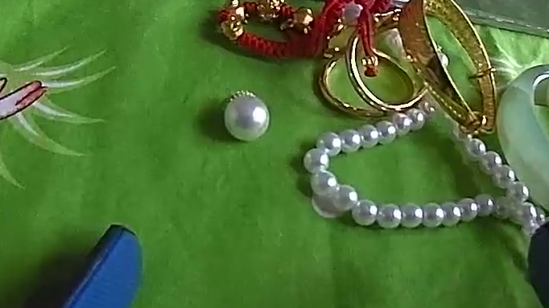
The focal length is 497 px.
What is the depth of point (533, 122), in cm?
17.0
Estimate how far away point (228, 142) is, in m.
0.149
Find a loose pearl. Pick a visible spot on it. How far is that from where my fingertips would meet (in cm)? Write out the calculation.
Where the fingertips would meet: at (334, 224), depth ≈ 13.1 cm
Loose pearl: at (246, 118), depth ≈ 14.6 cm
Forward = object depth − fingertip depth = 14.6 − 13.1 = 1.5 cm
Right of the fingertips ≈ -2.6 cm
Down from the fingertips ≈ -2.8 cm
Straight-line distance = √(forward² + right² + down²) = √(1.5² + (-2.6)² + (-2.8)²) = 4.1 cm
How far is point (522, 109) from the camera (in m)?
0.175
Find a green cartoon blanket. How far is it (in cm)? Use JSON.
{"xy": [96, 64], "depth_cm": 15.1}
